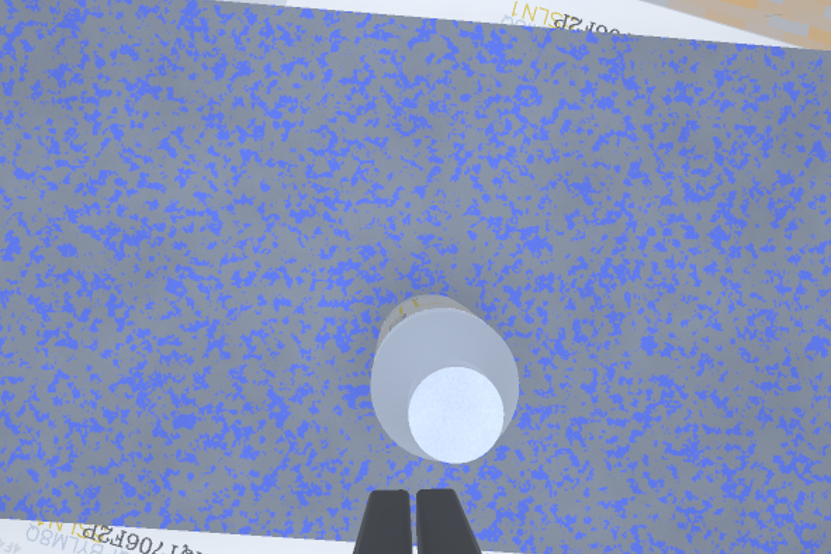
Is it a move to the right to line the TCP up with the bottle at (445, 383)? Yes
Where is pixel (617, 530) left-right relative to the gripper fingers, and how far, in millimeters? Right: 116 millimeters
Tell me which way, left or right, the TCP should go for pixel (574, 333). Right
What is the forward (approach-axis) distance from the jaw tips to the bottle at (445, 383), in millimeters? 80 millimeters
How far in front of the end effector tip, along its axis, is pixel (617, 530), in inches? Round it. 8 inches
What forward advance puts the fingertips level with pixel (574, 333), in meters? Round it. 0.21 meters
